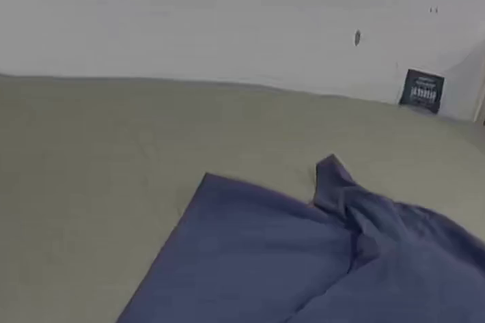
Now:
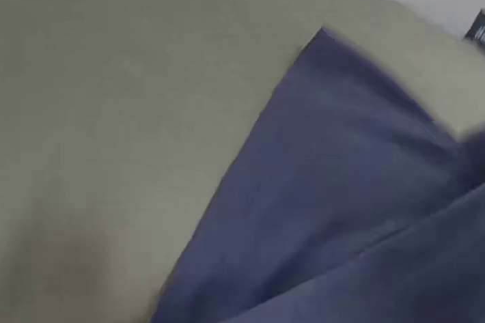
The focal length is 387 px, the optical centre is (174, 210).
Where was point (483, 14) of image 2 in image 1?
[412, 73]
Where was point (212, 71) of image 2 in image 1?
[118, 233]
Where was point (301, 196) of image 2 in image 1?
[176, 320]
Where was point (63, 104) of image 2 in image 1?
[8, 282]
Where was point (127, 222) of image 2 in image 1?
out of view
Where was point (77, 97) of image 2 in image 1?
[18, 276]
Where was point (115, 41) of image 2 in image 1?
[46, 224]
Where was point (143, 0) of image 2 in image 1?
[70, 180]
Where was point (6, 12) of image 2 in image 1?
out of view
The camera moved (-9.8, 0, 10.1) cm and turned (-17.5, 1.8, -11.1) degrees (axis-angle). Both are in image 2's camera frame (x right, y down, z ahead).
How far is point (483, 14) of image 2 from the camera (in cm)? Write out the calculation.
In image 1: (412, 73)
Lens distortion: too large to triangulate
Depth by eye ≈ 84.9 cm
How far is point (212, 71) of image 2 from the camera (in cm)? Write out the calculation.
In image 1: (118, 233)
Lens distortion: too large to triangulate
Depth by eye ≈ 30.9 cm
